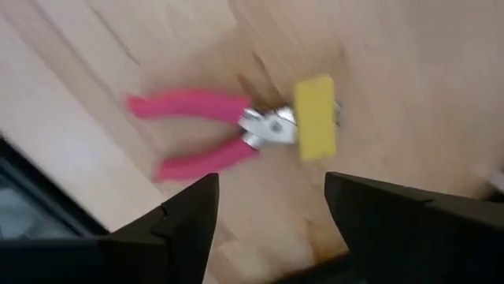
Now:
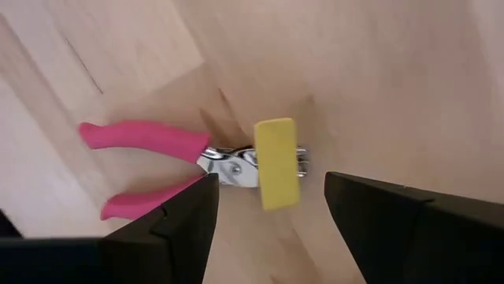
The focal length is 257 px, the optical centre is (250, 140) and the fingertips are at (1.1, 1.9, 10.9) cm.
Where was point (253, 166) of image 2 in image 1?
[292, 124]
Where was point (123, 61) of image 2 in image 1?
[157, 28]
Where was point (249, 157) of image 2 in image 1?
[288, 116]
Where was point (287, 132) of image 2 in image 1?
[325, 91]
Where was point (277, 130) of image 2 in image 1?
[316, 90]
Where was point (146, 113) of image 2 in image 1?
[184, 81]
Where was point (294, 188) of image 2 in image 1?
[331, 140]
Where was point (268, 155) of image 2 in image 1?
[308, 113]
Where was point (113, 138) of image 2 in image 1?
[158, 107]
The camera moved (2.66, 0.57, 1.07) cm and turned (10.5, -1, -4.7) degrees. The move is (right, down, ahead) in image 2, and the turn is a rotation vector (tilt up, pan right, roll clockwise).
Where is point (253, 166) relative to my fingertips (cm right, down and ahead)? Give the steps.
Match in image 1: (292, 124)
Lens distortion: small
With the camera's turn undone = (292, 124) rotated by (-10.5, 1, 4.7) degrees = (296, 175)
Disparity in x = 296 - 253 = 43 px
Pixels from centre = 296 - 250 = 46 px
Depth = (focal length × move right - pixels from centre × move ahead) / disparity = (257 × 2.66 - 46 × 1.07) / 43 = (683.62 - 49.22) / 43 = 634.4 / 43 = 14.8 cm
Right of the camera = (x - centre x) × depth / focal length = (253 - 250) × 14.8 / 257 = 0.2 cm
Down from the camera = (y - centre y) × depth / focal length = (166 - 140) × 14.8 / 257 = 1.5 cm
Offset = (right, down, depth) - fingertips = (0.2, 1.5, 14.8) - (1.1, 1.9, 10.9) = (-0.9, -0.4, 3.9) cm
Between the fingers? no
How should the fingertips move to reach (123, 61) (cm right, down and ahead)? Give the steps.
Match in image 1: (157, 28)
Lens distortion: small
With the camera's turn undone = (157, 28) rotated by (-10.5, 1, 4.7) degrees = (175, 74)
Disparity in x = 175 - 123 = 52 px
Pixels from centre = 175 - 250 = -75 px
Depth = (focal length × move right - pixels from centre × move ahead) / disparity = (257 × 2.66 - (-75) × 1.07) / 52 = (683.62 - (-80.25)) / 52 = 763.87 / 52 = 14.7 cm
Right of the camera = (x - centre x) × depth / focal length = (123 - 250) × 14.7 / 257 = -7.3 cm
Down from the camera = (y - centre y) × depth / focal length = (61 - 140) × 14.7 / 257 = -4.5 cm
Offset = (right, down, depth) - fingertips = (-7.3, -4.5, 14.7) - (1.1, 1.9, 10.9) = (-8.4, -6.4, 3.8) cm
Between the fingers? no
